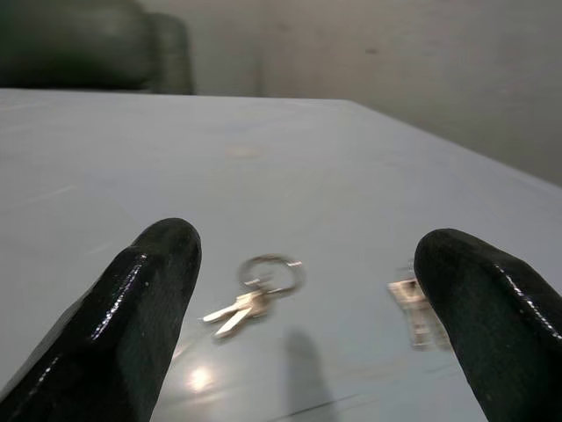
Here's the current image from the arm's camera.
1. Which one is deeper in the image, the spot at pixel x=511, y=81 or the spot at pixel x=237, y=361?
the spot at pixel x=511, y=81
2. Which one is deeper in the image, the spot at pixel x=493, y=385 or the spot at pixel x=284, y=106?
the spot at pixel x=284, y=106
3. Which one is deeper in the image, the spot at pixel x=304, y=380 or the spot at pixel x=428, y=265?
the spot at pixel x=304, y=380
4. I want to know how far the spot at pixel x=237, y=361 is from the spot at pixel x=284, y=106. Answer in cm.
around 74.4cm
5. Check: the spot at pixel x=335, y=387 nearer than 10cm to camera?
nope
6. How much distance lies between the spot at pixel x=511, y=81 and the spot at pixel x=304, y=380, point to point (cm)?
around 91.8cm
